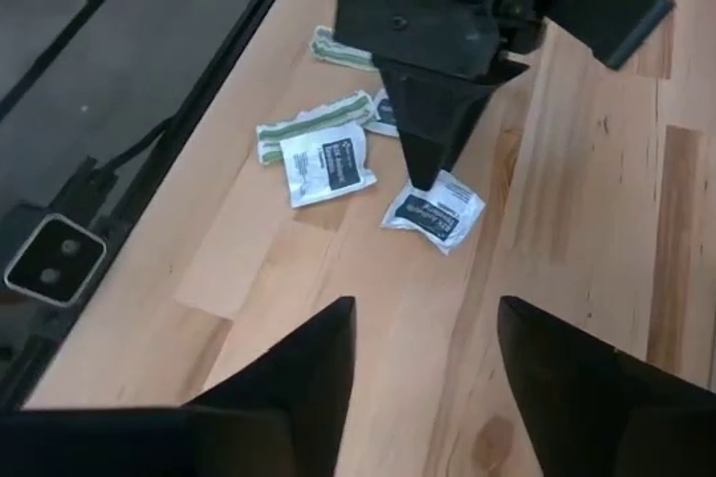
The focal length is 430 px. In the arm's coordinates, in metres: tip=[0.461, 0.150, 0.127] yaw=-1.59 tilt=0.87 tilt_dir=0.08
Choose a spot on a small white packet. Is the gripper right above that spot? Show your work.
Small white packet: at (439, 212)
Spot straight below the gripper: (441, 394)
Error right in the picture ≈ 0.004 m
Error up in the picture ≈ 0.105 m
Picture right, in the arm's axes = (cos(yaw), sin(yaw)) = (cos(-1.59), sin(-1.59)) = (-0.019, -1.000)
Picture up, in the arm's axes = (-sin(yaw), cos(yaw)) = (1.000, -0.019)
Move = error right × picture right + error up × picture up = 0.004 × (-0.019, -1.000) + 0.105 × (1.000, -0.019) = (0.105, -0.006) m
Target = tip + move = (0.461, 0.150) + (0.105, -0.006) = (0.566, 0.144) m
Length of the move = √(0.105² + (-0.006)²) = 0.105 m
Lined up (within 0.02 m)? 0.105 ≥ 0.02, so no
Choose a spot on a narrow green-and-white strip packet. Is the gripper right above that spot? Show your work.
Narrow green-and-white strip packet: at (350, 110)
Spot straight below the gripper: (441, 394)
Error right in the picture ≈ -0.055 m
Error up in the picture ≈ 0.190 m
Picture right, in the arm's axes = (cos(yaw), sin(yaw)) = (cos(-1.59), sin(-1.59)) = (-0.019, -1.000)
Picture up, in the arm's axes = (-sin(yaw), cos(yaw)) = (1.000, -0.019)
Move = error right × picture right + error up × picture up = -0.055 × (-0.019, -1.000) + 0.190 × (1.000, -0.019) = (0.191, 0.051) m
Target = tip + move = (0.461, 0.150) + (0.191, 0.051) = (0.652, 0.201) m
Length of the move = √(0.191² + 0.051²) = 0.198 m
Lined up (within 0.02 m)? 0.198 ≥ 0.02, so no
